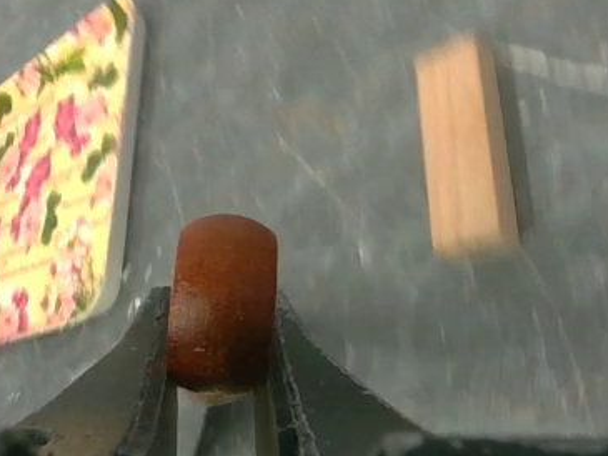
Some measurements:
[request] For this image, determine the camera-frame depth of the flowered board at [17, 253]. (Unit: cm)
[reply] 48.6 cm
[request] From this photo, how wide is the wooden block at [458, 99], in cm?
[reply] 2.5 cm
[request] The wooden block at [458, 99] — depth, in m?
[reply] 0.246 m
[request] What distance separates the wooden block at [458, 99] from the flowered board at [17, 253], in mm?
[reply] 332 mm
